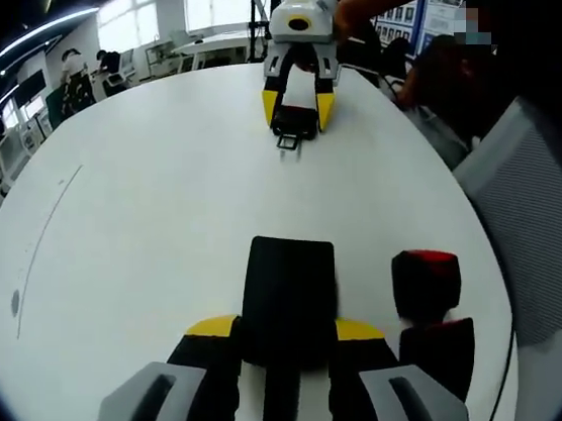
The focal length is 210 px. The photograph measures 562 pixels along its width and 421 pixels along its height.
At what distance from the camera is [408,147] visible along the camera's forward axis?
245 millimetres

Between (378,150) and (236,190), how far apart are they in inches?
6.82

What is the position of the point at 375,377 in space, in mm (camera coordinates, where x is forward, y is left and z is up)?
(49, -31, -55)

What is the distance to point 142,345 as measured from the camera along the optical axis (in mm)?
102

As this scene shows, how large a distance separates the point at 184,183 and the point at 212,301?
12.2cm

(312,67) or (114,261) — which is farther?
(312,67)

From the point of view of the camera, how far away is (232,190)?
0.189 meters

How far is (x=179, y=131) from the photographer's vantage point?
0.262 meters

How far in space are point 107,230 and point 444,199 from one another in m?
0.355

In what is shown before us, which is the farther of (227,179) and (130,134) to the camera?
(130,134)

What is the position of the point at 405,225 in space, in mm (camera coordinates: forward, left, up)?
(166, -110, -13)

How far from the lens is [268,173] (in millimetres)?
204

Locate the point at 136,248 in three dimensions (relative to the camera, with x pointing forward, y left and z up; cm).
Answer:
(15.0, 12.2, -3.2)

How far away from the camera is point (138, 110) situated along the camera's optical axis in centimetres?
33.9

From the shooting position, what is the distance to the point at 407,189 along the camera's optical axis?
0.639 feet

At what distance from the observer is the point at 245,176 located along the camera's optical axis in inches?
7.91

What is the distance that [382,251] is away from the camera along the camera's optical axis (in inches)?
5.96

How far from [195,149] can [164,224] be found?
106mm

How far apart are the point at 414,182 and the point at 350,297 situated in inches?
6.05

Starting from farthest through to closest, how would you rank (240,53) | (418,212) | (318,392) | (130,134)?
1. (240,53)
2. (130,134)
3. (418,212)
4. (318,392)

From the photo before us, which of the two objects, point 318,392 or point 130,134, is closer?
point 318,392

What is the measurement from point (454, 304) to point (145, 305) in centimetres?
21.8

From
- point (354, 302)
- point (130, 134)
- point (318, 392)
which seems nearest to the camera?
point (318, 392)
